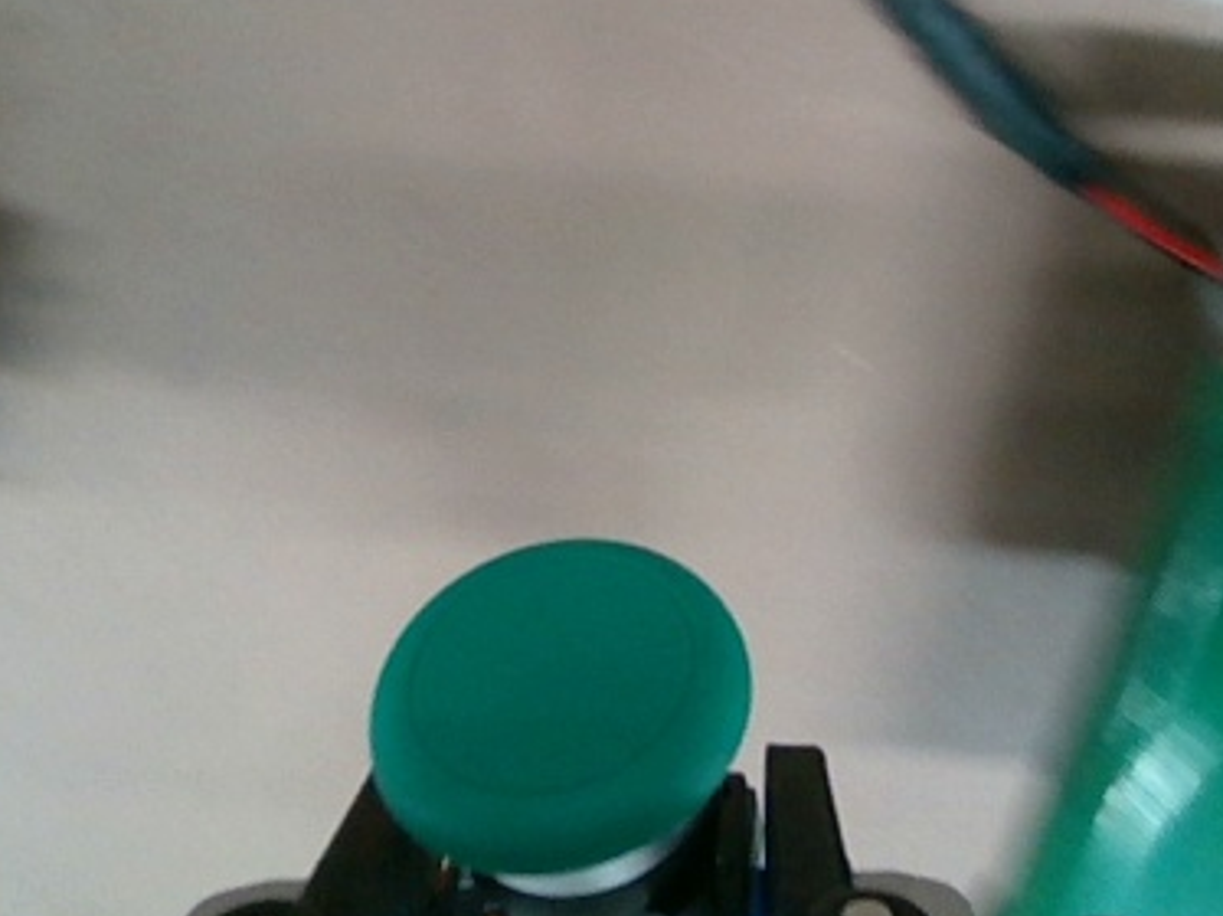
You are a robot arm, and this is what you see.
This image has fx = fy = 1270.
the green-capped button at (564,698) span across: 3.7 centimeters
